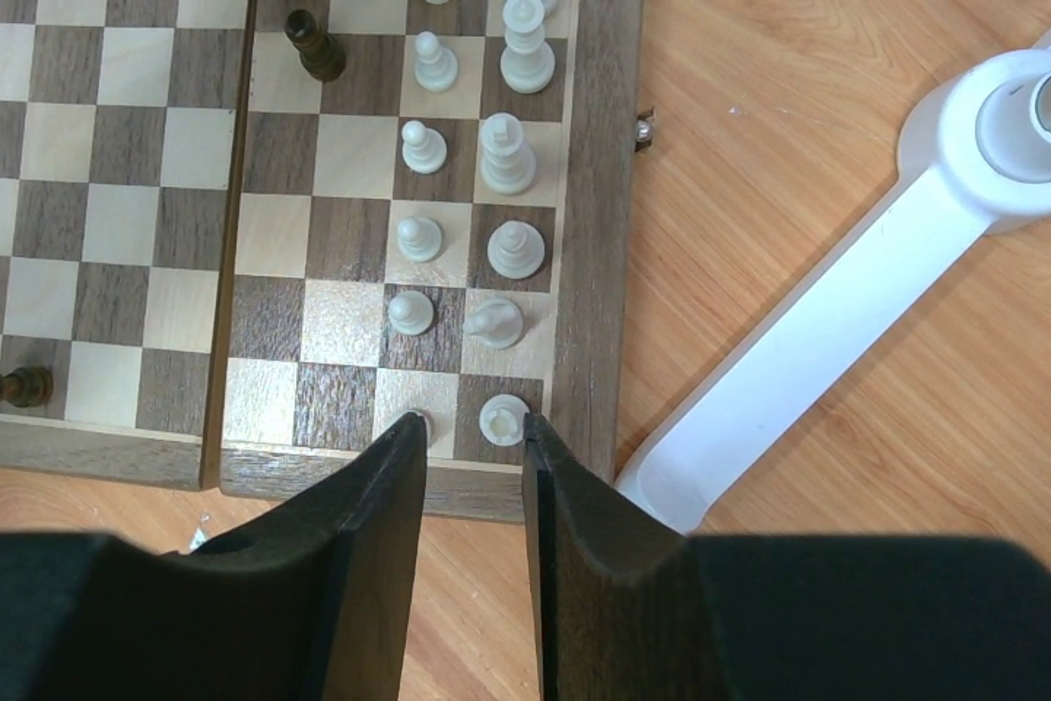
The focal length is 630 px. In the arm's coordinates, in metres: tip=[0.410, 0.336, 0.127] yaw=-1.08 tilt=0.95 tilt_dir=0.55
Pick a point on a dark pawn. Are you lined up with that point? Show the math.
Dark pawn: pixel (19, 387)
Spot straight below the gripper: (493, 422)
Offset right in the image ≈ -0.177 m
Offset up in the image ≈ 0.011 m
Image right, in the arm's axes = (cos(yaw), sin(yaw)) = (cos(-1.08), sin(-1.08)) = (0.471, -0.882)
Image up, in the arm's axes = (-sin(yaw), cos(yaw)) = (0.882, 0.471)
Move = offset right × image right + offset up × image up = -0.177 × (0.471, -0.882) + 0.011 × (0.882, 0.471) = (-0.074, 0.161) m
Target = tip + move = (0.410, 0.336) + (-0.074, 0.161) = (0.336, 0.497) m
Distance to move = √((-0.074)² + 0.161²) = 0.177 m
Lined up (within 0.02 m)? 0.177 ≥ 0.02, so no
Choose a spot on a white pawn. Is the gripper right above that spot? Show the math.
White pawn: pixel (437, 66)
Spot straight below the gripper: (493, 422)
Offset right in the image ≈ -0.021 m
Offset up in the image ≈ 0.122 m
Image right, in the arm's axes = (cos(yaw), sin(yaw)) = (cos(-1.08), sin(-1.08)) = (0.471, -0.882)
Image up, in the arm's axes = (-sin(yaw), cos(yaw)) = (0.882, 0.471)
Move = offset right × image right + offset up × image up = -0.021 × (0.471, -0.882) + 0.122 × (0.882, 0.471) = (0.098, 0.076) m
Target = tip + move = (0.410, 0.336) + (0.098, 0.076) = (0.508, 0.412) m
Distance to move = √(0.098² + 0.076²) = 0.124 m
Lined up (within 0.02 m)? 0.124 ≥ 0.02, so no
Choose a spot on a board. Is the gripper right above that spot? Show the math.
Board: pixel (329, 373)
Spot straight below the gripper: (493, 422)
Offset right in the image ≈ -0.062 m
Offset up in the image ≈ 0.016 m
Image right, in the arm's axes = (cos(yaw), sin(yaw)) = (cos(-1.08), sin(-1.08)) = (0.471, -0.882)
Image up, in the arm's axes = (-sin(yaw), cos(yaw)) = (0.882, 0.471)
Move = offset right × image right + offset up × image up = -0.062 × (0.471, -0.882) + 0.016 × (0.882, 0.471) = (-0.015, 0.062) m
Target = tip + move = (0.410, 0.336) + (-0.015, 0.062) = (0.395, 0.398) m
Distance to move = √((-0.015)² + 0.062²) = 0.064 m
Lined up (within 0.02 m)? 0.064 ≥ 0.02, so no
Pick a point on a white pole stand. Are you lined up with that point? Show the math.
White pole stand: pixel (991, 175)
Spot straight below the gripper: (493, 422)
Offset right in the image ≈ 0.165 m
Offset up in the image ≈ 0.081 m
Image right, in the arm's axes = (cos(yaw), sin(yaw)) = (cos(-1.08), sin(-1.08)) = (0.471, -0.882)
Image up, in the arm's axes = (-sin(yaw), cos(yaw)) = (0.882, 0.471)
Move = offset right × image right + offset up × image up = 0.165 × (0.471, -0.882) + 0.081 × (0.882, 0.471) = (0.149, -0.107) m
Target = tip + move = (0.410, 0.336) + (0.149, -0.107) = (0.559, 0.229) m
Distance to move = √(0.149² + (-0.107)²) = 0.183 m
Lined up (within 0.02 m)? 0.183 ≥ 0.02, so no
